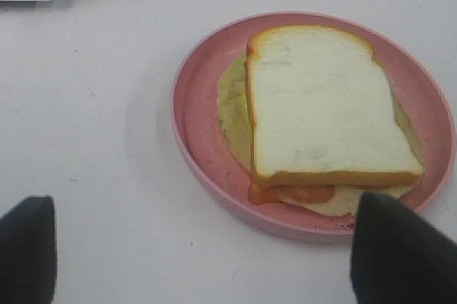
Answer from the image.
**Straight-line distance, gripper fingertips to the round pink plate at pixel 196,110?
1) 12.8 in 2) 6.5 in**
1)

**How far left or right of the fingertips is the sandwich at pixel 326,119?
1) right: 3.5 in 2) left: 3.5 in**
1)

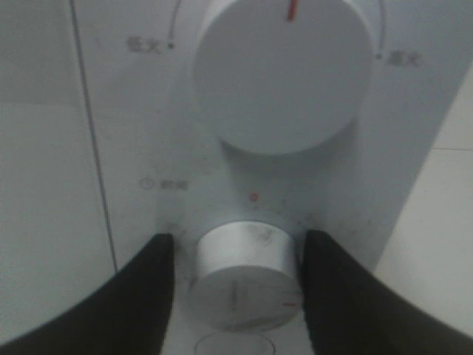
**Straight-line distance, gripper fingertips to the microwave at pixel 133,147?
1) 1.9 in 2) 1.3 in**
1)

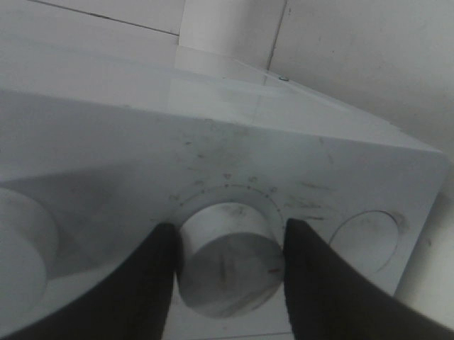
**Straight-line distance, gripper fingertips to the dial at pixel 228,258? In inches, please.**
0.5 in.

